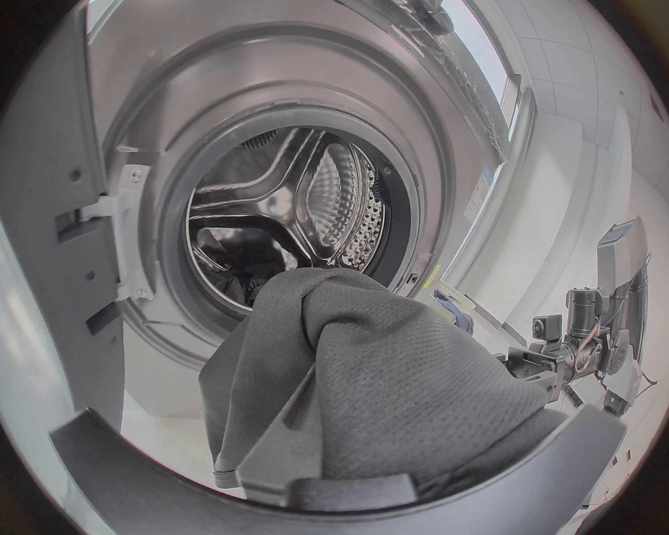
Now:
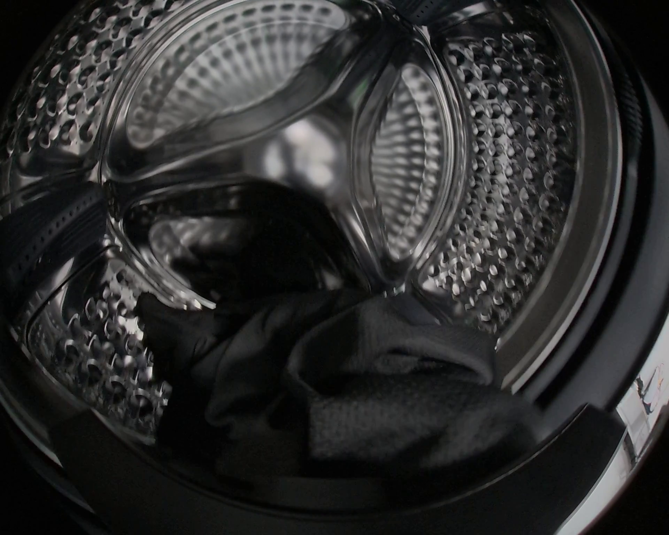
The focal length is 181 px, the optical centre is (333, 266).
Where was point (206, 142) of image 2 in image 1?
[233, 197]
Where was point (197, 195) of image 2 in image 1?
[227, 218]
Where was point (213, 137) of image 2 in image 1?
[237, 196]
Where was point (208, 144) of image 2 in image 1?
[234, 198]
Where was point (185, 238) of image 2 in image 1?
[217, 236]
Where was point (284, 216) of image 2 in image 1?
[266, 228]
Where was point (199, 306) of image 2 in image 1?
[220, 272]
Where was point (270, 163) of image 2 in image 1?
[261, 207]
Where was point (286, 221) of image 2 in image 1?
[267, 230]
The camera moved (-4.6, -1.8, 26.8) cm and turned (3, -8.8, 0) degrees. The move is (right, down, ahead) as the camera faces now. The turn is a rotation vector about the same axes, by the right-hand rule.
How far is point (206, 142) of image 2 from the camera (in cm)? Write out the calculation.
In image 1: (233, 197)
Lens distortion: too large to triangulate
Estimated depth ≈ 12.8 cm
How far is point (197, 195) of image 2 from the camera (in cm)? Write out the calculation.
In image 1: (227, 218)
Lens distortion: too large to triangulate
Estimated depth ≈ 15.4 cm
